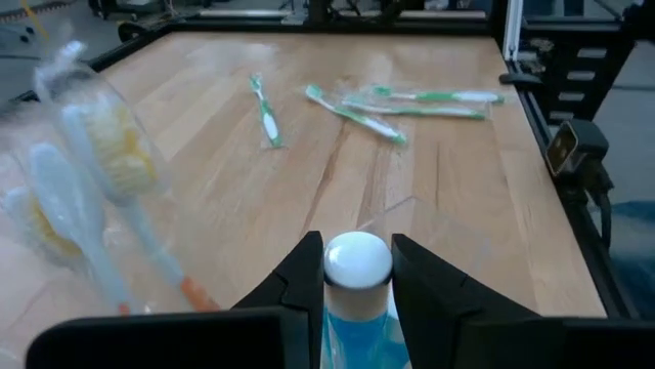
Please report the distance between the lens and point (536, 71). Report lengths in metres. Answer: 0.666 metres
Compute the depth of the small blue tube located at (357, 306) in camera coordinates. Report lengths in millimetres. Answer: 103 millimetres
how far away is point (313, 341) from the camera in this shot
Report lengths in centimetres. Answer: 6.1 centimetres
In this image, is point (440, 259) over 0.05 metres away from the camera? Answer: yep
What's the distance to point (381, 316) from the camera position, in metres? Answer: 0.111 metres
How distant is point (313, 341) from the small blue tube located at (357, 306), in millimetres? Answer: 44 millimetres
